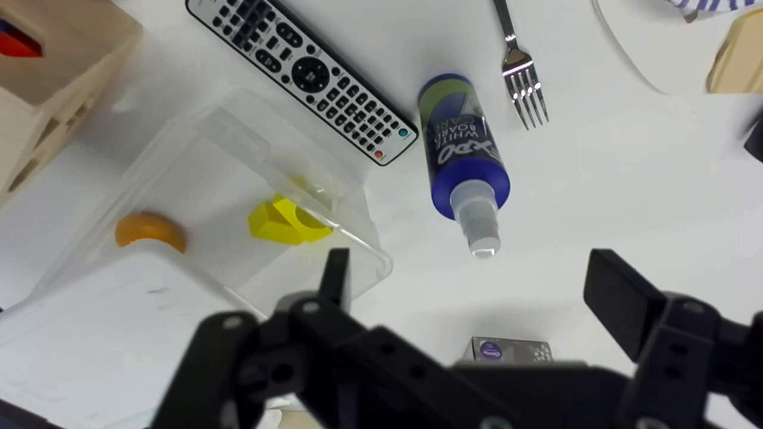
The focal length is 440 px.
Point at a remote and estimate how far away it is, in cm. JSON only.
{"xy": [260, 28], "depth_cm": 32.8}
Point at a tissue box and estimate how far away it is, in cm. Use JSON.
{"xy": [496, 350], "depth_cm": 60.8}
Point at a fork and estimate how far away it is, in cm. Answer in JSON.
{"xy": [520, 76], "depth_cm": 37.3}
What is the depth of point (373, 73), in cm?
37.3
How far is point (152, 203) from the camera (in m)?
0.458
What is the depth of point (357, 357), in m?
0.089
